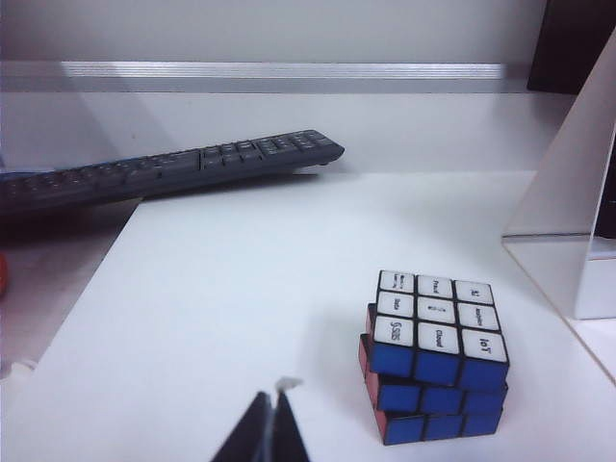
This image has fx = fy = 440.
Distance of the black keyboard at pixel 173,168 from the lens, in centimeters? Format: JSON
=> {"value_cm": 44.5}
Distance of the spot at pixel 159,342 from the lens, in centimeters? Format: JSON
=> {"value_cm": 26.5}
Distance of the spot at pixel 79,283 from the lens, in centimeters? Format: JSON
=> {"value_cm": 38.9}
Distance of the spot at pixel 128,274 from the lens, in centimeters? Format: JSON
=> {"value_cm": 32.6}
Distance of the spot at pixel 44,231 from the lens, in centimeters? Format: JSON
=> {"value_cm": 46.3}
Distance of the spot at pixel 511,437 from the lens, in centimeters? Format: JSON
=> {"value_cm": 21.3}
